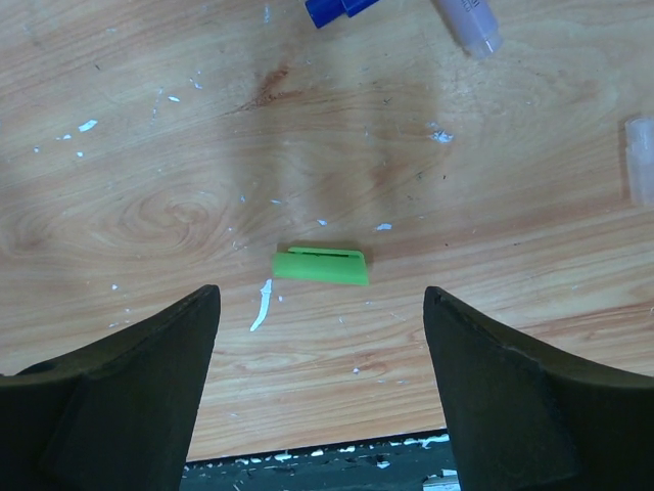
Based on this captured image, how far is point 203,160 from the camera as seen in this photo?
15.9 centimetres

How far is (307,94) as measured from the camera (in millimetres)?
144

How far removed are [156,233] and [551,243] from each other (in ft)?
0.562

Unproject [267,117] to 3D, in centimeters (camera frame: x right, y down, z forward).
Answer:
(-2.1, -4.7, 14.9)

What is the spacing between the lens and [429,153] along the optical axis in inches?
5.99

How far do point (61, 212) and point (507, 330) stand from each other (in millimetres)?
183

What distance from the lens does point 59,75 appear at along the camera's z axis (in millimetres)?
146

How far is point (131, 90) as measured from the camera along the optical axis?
0.483ft

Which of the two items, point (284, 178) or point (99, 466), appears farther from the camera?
point (284, 178)

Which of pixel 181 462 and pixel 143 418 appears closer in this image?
pixel 143 418

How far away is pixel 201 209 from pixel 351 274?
7.0 cm

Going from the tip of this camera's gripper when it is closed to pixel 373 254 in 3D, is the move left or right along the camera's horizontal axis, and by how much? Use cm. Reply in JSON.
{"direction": "right", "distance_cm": 2.8}

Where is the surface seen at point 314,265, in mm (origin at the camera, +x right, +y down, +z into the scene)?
(-4, 10, 172)

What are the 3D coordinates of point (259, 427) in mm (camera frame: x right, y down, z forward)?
(-39, 111, 239)

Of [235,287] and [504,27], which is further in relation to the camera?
[235,287]

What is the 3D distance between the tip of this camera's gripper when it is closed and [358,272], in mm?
31

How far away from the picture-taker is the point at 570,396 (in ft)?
0.204

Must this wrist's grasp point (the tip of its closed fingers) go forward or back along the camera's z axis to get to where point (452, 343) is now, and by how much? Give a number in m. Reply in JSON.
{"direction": "back", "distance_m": 0.031}

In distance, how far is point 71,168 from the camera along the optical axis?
16.4 cm

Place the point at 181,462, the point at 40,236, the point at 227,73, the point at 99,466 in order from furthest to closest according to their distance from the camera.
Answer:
the point at 40,236, the point at 227,73, the point at 181,462, the point at 99,466

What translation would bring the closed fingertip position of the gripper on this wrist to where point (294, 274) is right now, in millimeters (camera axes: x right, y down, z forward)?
(-6, -6, 24)

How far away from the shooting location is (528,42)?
13.1 cm

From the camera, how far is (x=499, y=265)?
17.4 cm

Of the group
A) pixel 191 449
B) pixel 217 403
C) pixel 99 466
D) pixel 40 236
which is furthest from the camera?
pixel 191 449

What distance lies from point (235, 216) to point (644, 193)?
16.4 centimetres

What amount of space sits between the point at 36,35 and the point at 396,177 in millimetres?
141

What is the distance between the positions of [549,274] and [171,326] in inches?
6.18
